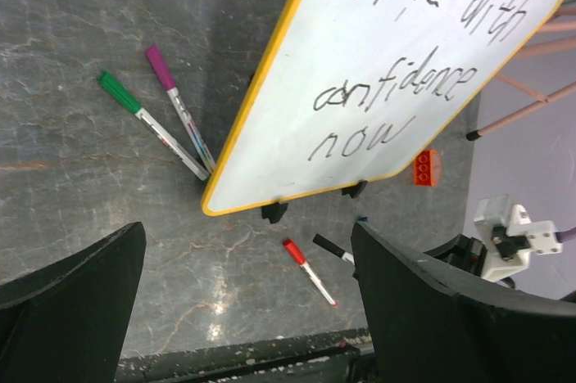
<question>How far apart are the jaw tips and the whiteboard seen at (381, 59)? Reply in plain English.</question>
<answer>About 217 millimeters from the whiteboard.</answer>
<question>In the approach direction, what's the distance between the fingertips and the marker seen at (111, 84)? Reply in plain English.</question>
<answer>177 millimeters more.</answer>
<question>What's the horizontal offset of the marker seen at (111, 84) from the tool tip in this view? Reply in plain English.</question>
<answer>117 millimeters left to line up with the marker seen at (111, 84).</answer>
